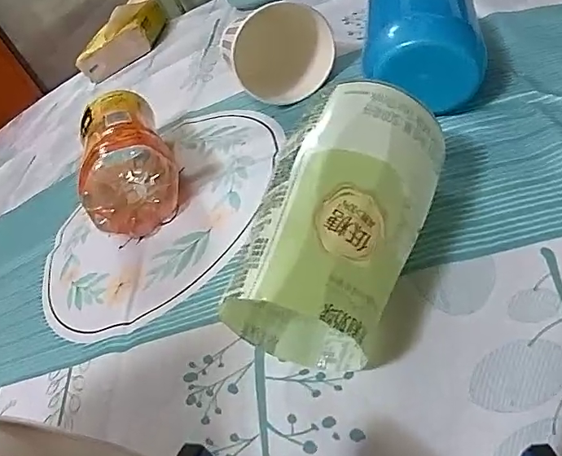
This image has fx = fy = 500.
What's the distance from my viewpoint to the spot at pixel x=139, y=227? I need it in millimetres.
306 mm

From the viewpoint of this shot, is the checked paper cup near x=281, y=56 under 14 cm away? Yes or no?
no

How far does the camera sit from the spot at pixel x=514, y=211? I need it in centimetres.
20.1 cm

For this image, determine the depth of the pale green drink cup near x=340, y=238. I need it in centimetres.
16.2 cm

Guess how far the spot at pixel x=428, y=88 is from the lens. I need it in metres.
0.250 m

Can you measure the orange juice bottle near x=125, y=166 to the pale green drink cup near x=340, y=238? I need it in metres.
0.169 m

